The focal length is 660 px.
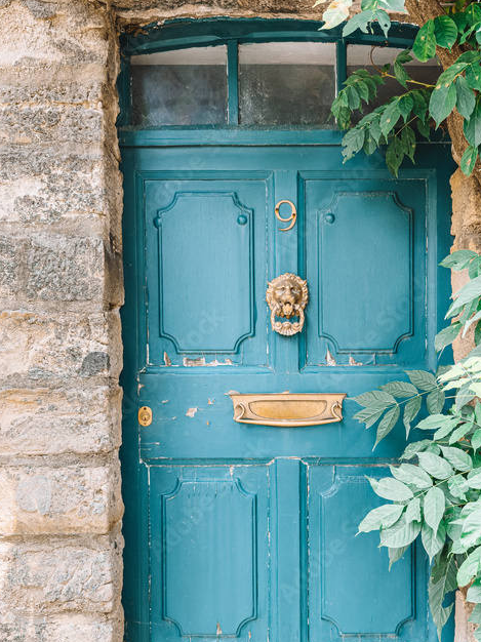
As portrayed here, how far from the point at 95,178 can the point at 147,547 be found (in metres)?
1.11

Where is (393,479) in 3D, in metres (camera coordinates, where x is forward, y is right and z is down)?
(1.55, 0.37, 0.38)

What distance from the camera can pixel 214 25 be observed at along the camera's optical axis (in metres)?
2.07

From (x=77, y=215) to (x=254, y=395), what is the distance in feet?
2.38

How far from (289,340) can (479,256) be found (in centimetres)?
65

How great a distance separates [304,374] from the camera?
2.02 metres

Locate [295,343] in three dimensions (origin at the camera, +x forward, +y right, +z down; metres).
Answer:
(2.03, 0.17, 0.07)

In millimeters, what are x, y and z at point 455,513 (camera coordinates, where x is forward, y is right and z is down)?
(1546, 525, 469)

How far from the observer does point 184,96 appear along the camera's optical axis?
6.96 feet

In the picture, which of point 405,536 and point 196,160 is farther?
point 196,160

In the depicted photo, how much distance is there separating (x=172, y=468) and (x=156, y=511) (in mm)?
143

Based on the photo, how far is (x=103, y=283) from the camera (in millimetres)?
1895

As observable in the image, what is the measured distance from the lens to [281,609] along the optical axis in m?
1.99

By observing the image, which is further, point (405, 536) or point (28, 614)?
point (28, 614)

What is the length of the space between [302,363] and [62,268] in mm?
751

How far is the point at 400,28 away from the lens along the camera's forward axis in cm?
200

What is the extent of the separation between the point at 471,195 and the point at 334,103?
0.47 m

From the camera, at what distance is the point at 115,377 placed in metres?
1.95

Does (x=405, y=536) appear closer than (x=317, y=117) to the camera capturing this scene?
Yes

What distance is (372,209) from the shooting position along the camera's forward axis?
2.04m

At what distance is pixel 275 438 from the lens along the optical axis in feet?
6.64
